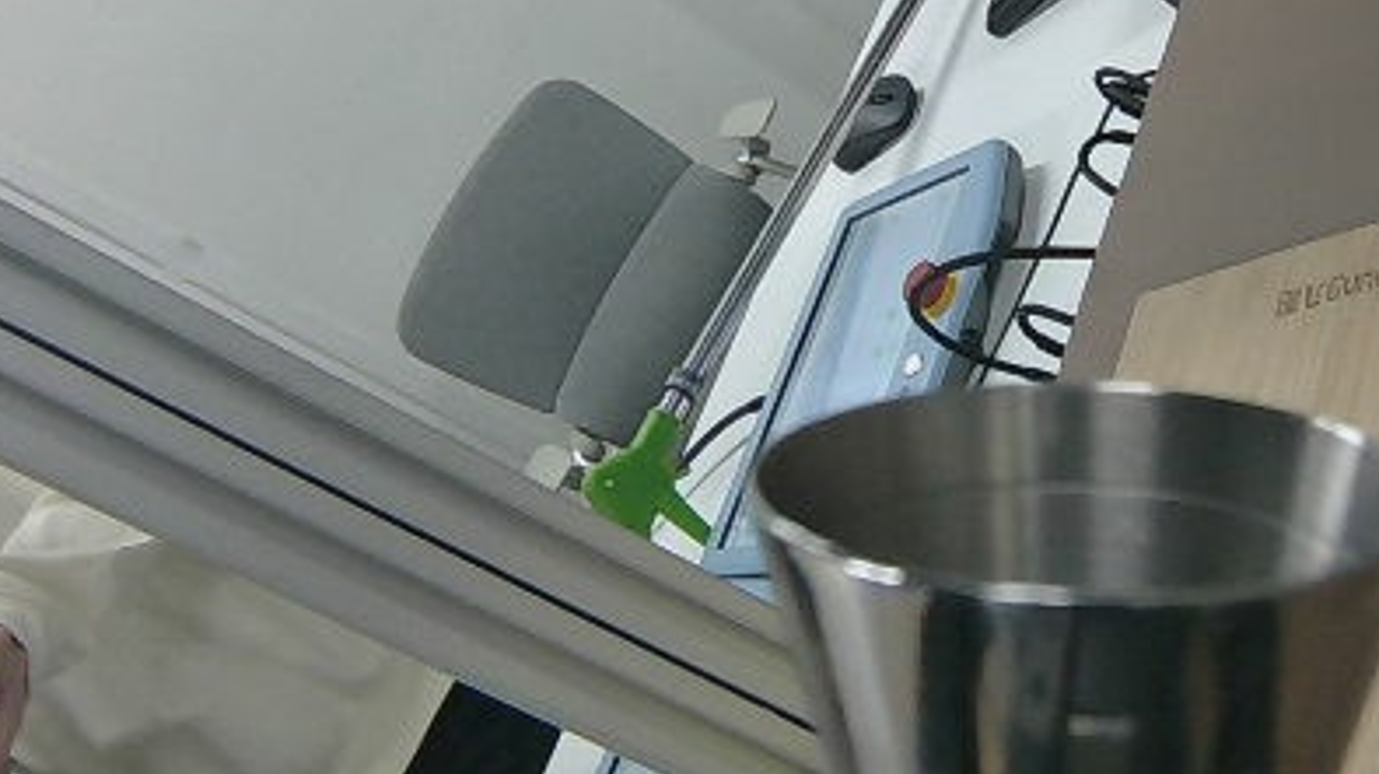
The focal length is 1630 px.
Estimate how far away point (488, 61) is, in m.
2.716
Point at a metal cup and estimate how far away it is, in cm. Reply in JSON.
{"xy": [1041, 670], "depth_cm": 17.4}
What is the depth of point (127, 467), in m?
0.466
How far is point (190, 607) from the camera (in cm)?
129.9
